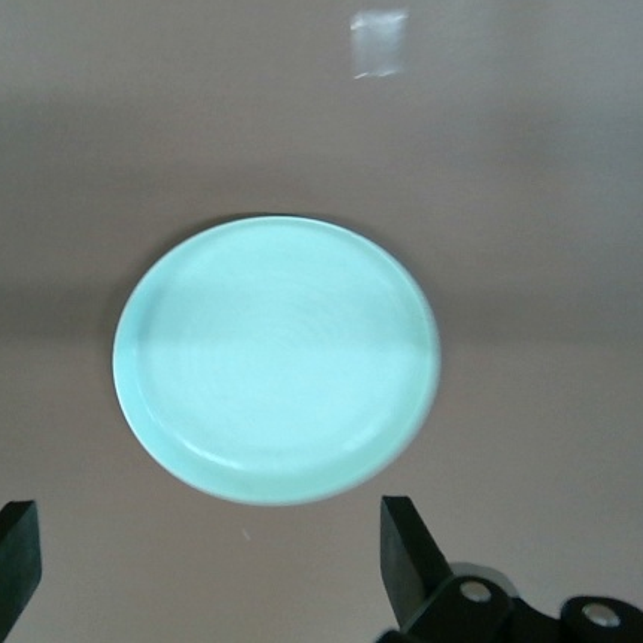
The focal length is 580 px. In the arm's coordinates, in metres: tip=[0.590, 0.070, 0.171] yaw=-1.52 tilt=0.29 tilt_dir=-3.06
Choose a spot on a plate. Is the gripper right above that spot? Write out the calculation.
Plate: at (276, 352)
Going straight down, the gripper lands at: (227, 284)
Gap right in the picture ≈ 0.028 m
Gap up in the picture ≈ -0.043 m
Picture right, in the arm's axes = (cos(yaw), sin(yaw)) = (cos(-1.52), sin(-1.52)) = (0.051, -0.999)
Picture up, in the arm's axes = (-sin(yaw), cos(yaw)) = (0.999, 0.051)
Move = gap right * picture right + gap up * picture up = 0.028 * (0.051, -0.999) + (-0.043) * (0.999, 0.051) = (-0.042, -0.030) m
New position = tip + move = (0.590, 0.070) + (-0.042, -0.030) = (0.548, 0.040) m
Length of the move = sqrt((-0.042)^2 + (-0.030)^2) = 0.052 m
Lined up (within 0.02 m)? 0.052 >= 0.02, so no
